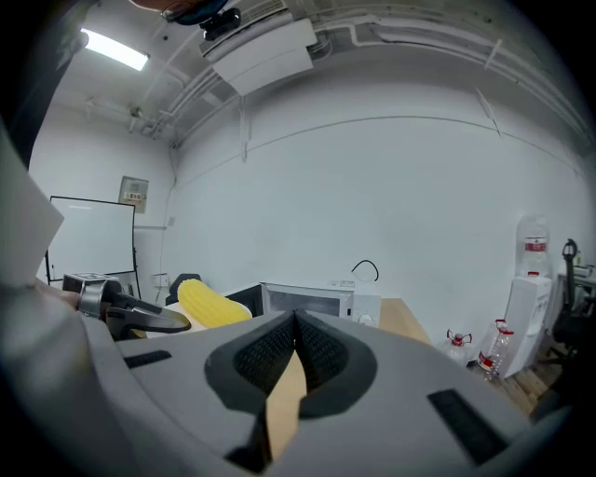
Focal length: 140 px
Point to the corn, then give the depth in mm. (212, 305), 167 mm
